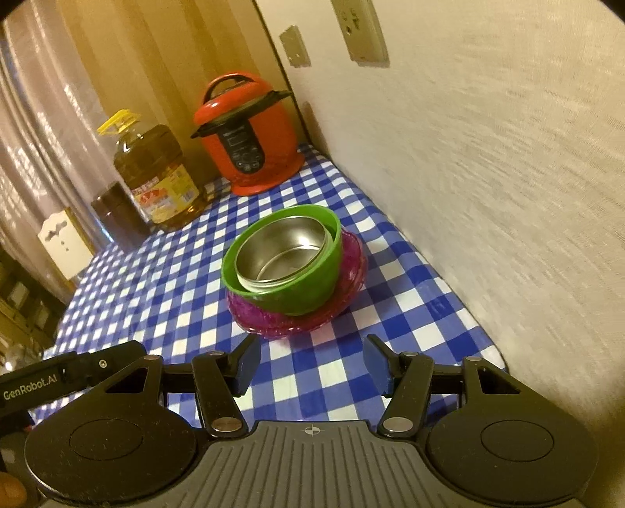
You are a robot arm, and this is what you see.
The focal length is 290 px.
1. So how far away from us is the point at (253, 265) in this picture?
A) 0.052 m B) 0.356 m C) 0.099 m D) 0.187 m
B)
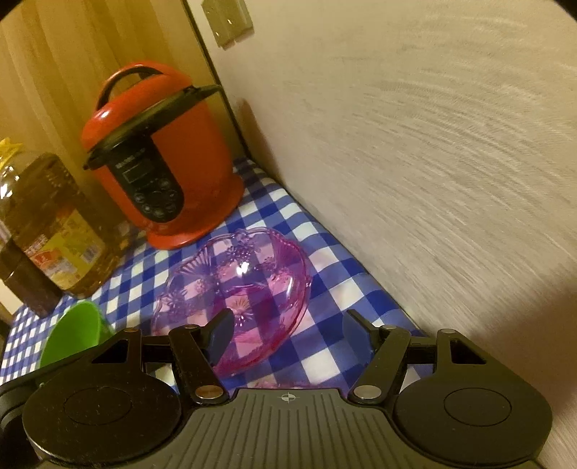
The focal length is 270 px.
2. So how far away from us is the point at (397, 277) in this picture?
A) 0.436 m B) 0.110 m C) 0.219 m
C)
